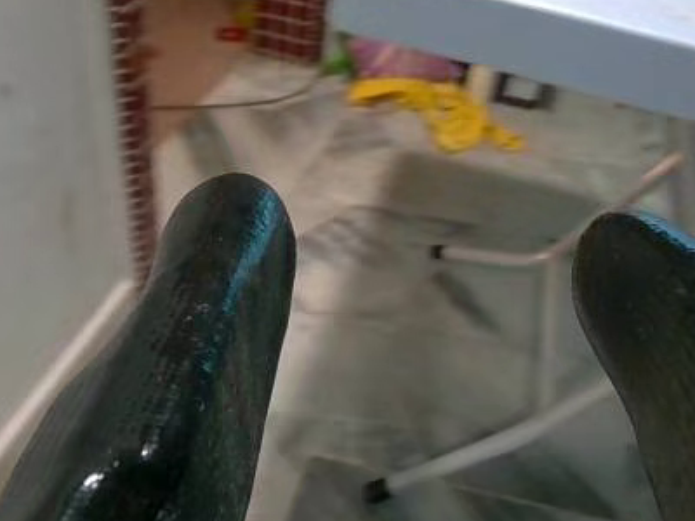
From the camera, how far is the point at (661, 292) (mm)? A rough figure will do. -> about 81 mm
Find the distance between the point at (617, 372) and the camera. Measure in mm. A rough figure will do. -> about 95 mm
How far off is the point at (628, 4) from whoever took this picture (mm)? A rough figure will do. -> about 387 mm
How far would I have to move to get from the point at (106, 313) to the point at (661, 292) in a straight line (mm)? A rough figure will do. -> about 1032 mm
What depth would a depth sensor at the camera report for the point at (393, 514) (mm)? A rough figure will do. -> about 932 mm
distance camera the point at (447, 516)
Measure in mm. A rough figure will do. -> about 934 mm
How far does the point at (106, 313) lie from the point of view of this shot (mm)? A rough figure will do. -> about 1039 mm
